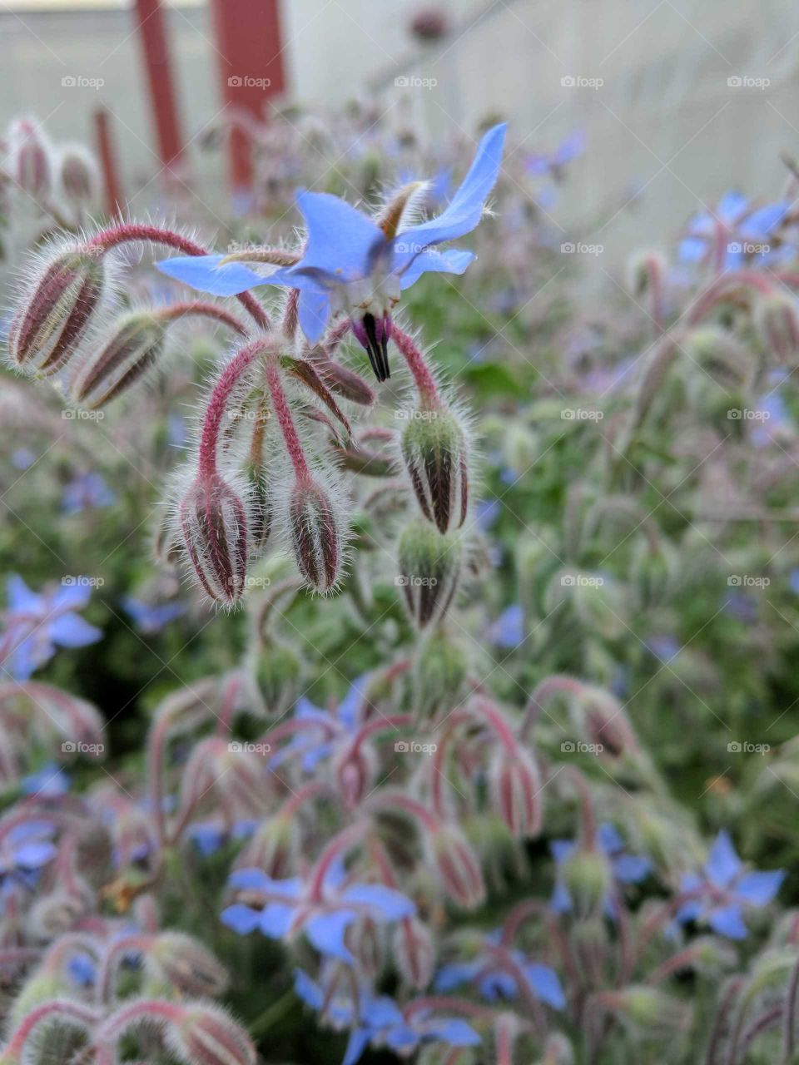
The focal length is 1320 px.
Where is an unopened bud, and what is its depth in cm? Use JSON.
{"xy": [216, 537], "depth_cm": 11.0}
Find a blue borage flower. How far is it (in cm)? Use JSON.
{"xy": [359, 255], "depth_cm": 10.4}
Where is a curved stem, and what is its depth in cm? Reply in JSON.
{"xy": [178, 246], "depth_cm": 11.4}
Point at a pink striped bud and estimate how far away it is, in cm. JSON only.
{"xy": [57, 310], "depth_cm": 11.5}
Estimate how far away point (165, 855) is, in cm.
15.3
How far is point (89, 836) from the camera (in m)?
0.161
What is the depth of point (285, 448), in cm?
11.2
